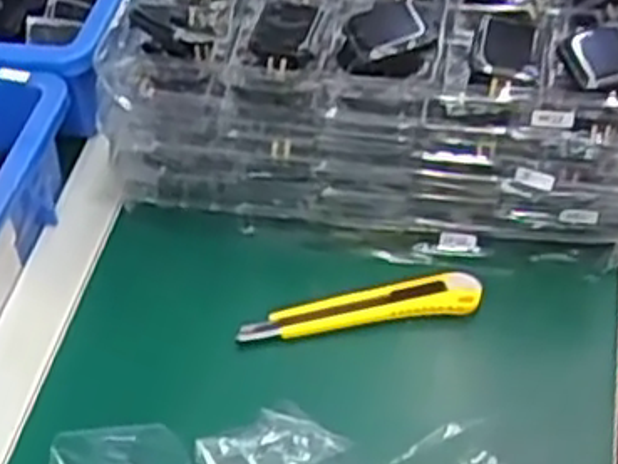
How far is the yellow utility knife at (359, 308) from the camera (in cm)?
56.4
